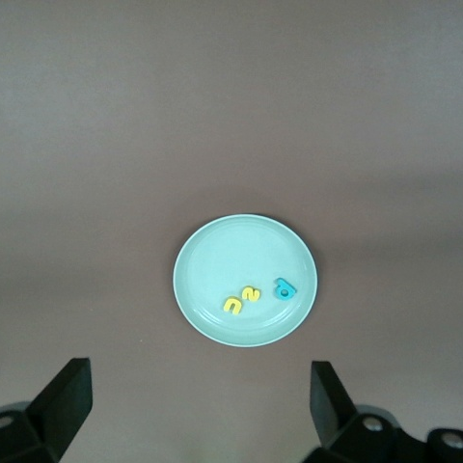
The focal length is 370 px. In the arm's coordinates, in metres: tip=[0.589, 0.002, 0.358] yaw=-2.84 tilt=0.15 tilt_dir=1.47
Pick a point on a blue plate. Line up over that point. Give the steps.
Blue plate: at (236, 253)
Going straight down, the gripper lands at: (233, 213)
Error right in the image ≈ 0.003 m
Error up in the image ≈ -0.061 m
Image right, in the arm's axes = (cos(yaw), sin(yaw)) = (cos(-2.84), sin(-2.84)) = (-0.955, -0.297)
Image up, in the arm's axes = (-sin(yaw), cos(yaw)) = (0.297, -0.955)
Move = error right · image right + error up · image up = 0.003 · (-0.955, -0.297) + (-0.061) · (0.297, -0.955) = (-0.021, 0.057) m
Goal = tip + move = (0.589, 0.002) + (-0.021, 0.057) = (0.568, 0.059) m
Distance to move = √((-0.021)² + 0.057²) = 0.061 m
Lined up to begin with (within 0.02 m)? 0.061 ≥ 0.02, so no
